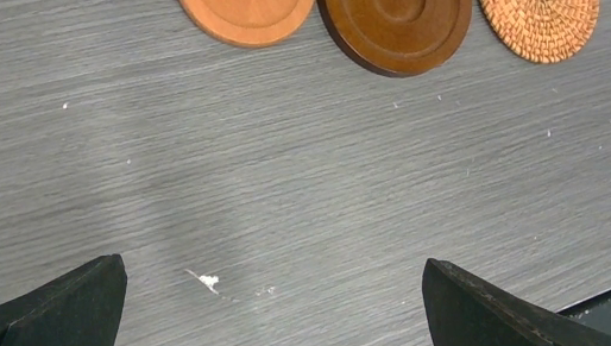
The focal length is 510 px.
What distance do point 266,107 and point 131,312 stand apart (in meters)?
0.14

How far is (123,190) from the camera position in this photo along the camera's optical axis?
0.938ft

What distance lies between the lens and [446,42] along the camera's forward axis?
1.161ft

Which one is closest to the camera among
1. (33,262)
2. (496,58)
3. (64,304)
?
(64,304)

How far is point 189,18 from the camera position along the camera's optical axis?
1.006ft

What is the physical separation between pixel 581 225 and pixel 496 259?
0.268 feet

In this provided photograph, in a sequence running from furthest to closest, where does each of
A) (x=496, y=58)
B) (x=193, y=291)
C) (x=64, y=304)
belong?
1. (x=496, y=58)
2. (x=193, y=291)
3. (x=64, y=304)

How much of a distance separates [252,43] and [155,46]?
57 mm

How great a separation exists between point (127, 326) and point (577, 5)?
15.34 inches

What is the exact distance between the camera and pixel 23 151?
10.66 inches

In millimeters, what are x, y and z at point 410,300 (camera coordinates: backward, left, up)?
(-341, -70, -85)

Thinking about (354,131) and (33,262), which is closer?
(33,262)

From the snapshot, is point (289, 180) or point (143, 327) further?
point (289, 180)

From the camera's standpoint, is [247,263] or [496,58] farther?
[496,58]

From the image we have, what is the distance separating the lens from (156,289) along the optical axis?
0.944 ft

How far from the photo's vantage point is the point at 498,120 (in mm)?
375

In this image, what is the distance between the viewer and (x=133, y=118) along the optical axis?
29.1 cm

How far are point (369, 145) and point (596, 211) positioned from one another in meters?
0.20

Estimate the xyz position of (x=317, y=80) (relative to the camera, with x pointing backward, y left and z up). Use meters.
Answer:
(-0.331, -0.007, 0.058)

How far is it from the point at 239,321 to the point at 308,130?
0.411 feet

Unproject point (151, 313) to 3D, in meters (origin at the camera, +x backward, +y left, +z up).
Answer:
(-0.286, 0.088, -0.080)

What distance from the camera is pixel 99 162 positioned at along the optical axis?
0.28 meters

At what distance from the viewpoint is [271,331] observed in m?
0.31
